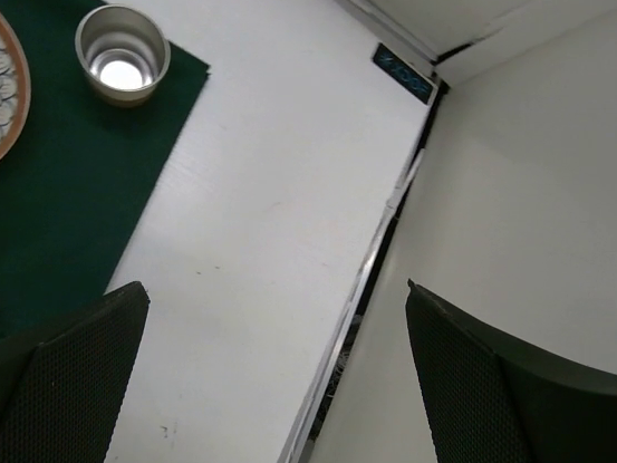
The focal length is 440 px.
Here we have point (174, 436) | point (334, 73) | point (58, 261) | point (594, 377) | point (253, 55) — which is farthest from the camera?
point (334, 73)

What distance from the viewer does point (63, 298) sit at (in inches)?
16.72

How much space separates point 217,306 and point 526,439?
457mm

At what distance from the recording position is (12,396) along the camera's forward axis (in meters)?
0.076

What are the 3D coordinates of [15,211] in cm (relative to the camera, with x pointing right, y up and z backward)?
(-28.7, 2.0, -41.4)

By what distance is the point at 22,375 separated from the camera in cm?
7.9

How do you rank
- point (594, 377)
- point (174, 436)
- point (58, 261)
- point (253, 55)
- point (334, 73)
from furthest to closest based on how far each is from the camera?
1. point (334, 73)
2. point (253, 55)
3. point (174, 436)
4. point (58, 261)
5. point (594, 377)

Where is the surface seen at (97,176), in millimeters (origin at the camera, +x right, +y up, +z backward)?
(-221, 57, -449)

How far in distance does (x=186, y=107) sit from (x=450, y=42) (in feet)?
1.295

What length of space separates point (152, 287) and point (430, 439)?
1.097 feet

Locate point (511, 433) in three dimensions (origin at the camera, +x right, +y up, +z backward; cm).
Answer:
(3.6, -3.6, -7.8)

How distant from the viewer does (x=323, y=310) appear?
0.565 m

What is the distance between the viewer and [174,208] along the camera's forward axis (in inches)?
19.17

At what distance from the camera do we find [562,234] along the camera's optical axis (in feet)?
1.372

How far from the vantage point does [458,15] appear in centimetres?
59.0

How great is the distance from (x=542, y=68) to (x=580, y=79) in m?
0.067

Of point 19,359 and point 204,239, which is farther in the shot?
point 204,239

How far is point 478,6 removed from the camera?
56.3 centimetres

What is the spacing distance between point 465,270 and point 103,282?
398 mm

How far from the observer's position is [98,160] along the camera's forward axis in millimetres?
450

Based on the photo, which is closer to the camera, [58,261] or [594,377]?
[594,377]

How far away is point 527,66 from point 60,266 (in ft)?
1.962

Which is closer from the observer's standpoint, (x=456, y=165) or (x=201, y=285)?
(x=201, y=285)
